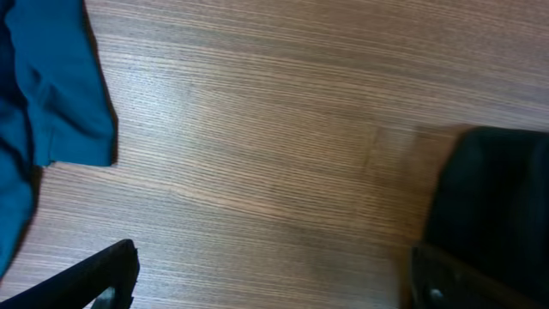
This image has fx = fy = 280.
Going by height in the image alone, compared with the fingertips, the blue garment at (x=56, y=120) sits higher.
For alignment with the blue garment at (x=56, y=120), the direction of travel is left.
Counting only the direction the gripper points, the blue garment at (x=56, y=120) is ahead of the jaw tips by 14.1 cm.
